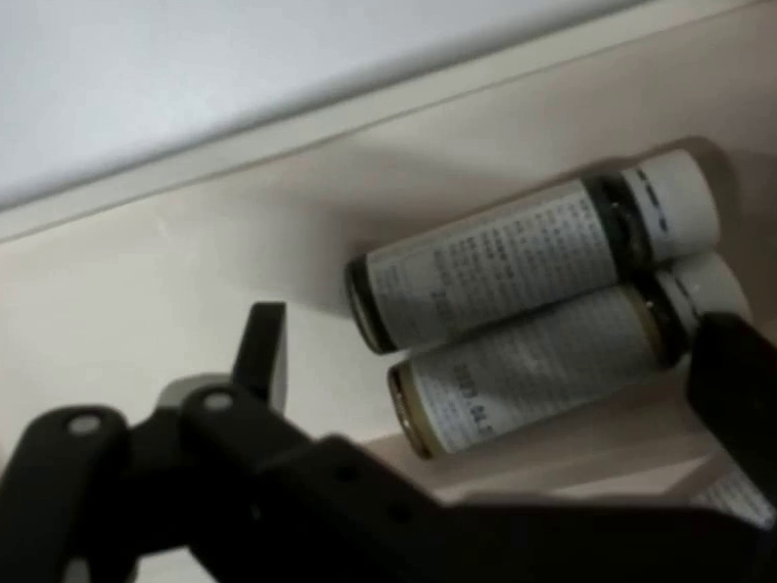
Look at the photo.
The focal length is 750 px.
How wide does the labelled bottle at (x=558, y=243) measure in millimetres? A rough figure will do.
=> It's about 24 mm across.
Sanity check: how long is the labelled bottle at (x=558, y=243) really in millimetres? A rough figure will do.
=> close to 79 mm
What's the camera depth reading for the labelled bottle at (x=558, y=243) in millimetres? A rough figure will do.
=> Around 159 mm.
